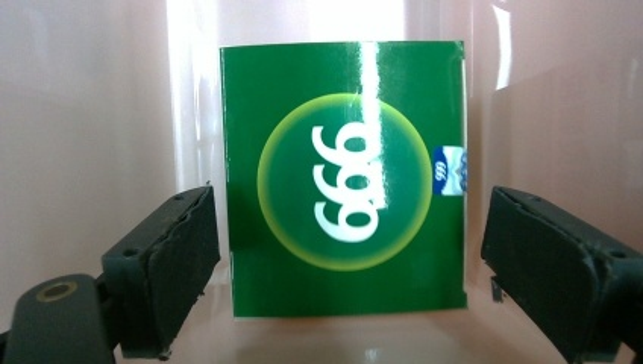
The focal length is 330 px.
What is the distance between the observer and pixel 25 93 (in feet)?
0.60

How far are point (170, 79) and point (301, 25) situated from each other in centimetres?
8.0

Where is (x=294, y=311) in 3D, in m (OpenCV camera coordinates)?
(-0.008, 0.042, 0.105)

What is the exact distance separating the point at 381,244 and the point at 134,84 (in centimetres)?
16.6

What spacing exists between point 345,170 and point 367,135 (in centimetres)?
1.2

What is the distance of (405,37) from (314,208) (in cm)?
13.6

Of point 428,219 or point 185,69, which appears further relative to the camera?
point 185,69

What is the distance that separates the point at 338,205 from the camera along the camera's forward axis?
3.97 inches

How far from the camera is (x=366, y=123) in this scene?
9.8 centimetres

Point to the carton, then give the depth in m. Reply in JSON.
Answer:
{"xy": [341, 182], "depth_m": 0.100}

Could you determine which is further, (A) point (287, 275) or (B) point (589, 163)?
(B) point (589, 163)

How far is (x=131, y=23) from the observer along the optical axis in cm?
18.2

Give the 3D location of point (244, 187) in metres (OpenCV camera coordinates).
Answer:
(-0.023, 0.002, 0.101)

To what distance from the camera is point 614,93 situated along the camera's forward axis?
19.3 centimetres

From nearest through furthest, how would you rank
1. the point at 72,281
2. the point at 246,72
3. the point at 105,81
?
the point at 72,281 → the point at 246,72 → the point at 105,81

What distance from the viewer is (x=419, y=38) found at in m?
0.19

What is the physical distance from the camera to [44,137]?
0.18 meters

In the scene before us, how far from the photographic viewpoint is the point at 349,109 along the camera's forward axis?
0.321ft
